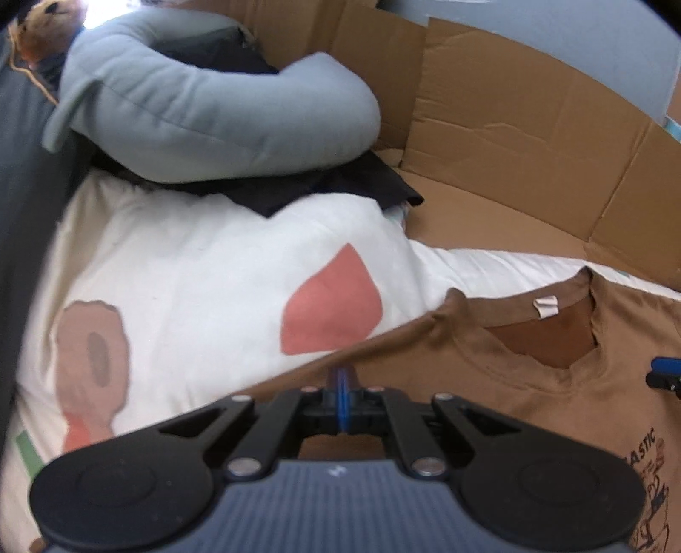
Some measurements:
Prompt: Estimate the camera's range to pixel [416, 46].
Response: In camera coordinates, pixel [416, 46] has a depth of 10.6 in.

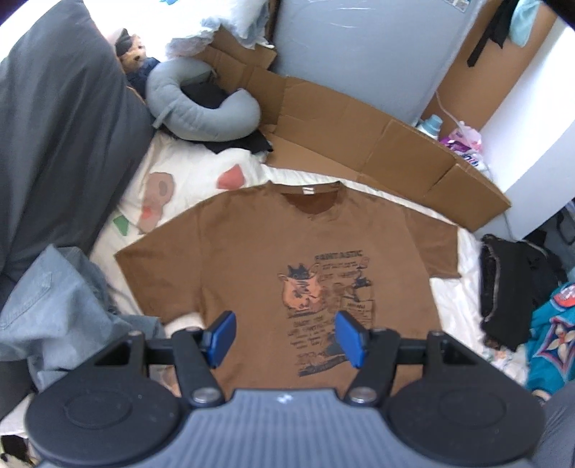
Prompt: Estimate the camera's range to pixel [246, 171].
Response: In camera coordinates, pixel [246, 171] has a depth of 23.5 in.

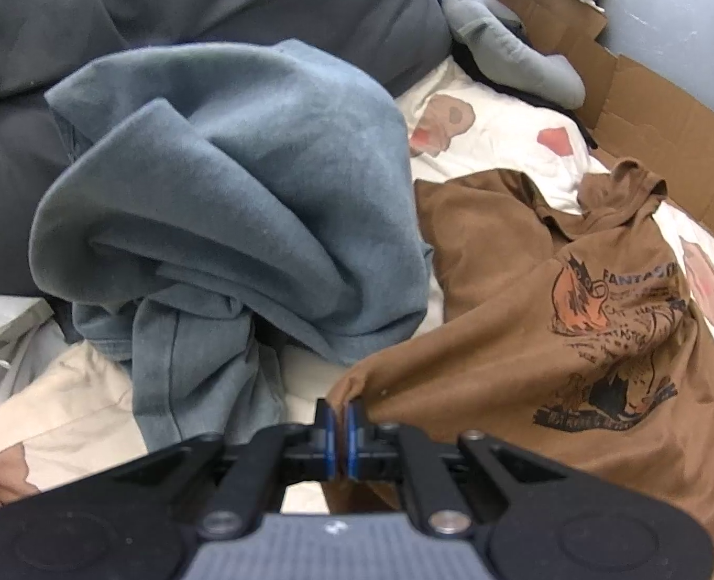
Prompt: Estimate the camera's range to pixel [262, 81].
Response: In camera coordinates, pixel [262, 81] has a depth of 7.5 in.

